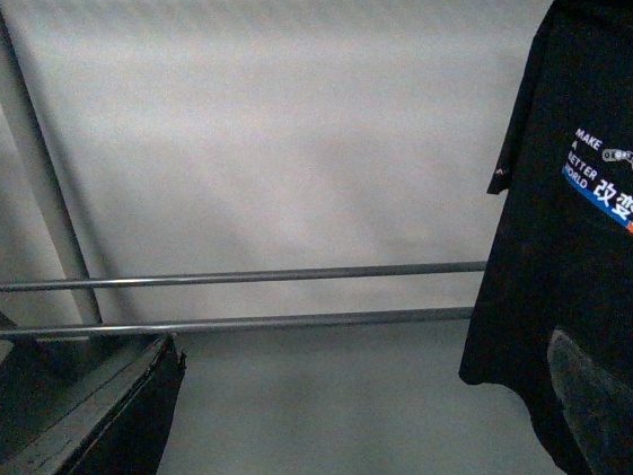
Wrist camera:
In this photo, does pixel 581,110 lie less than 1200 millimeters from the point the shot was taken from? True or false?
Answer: true
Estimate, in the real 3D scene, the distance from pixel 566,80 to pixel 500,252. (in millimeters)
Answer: roughly 298 millimeters
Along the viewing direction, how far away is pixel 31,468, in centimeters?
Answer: roughly 6.2 centimeters
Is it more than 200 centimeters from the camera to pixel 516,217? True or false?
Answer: false
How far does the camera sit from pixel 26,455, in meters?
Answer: roughly 0.065 meters
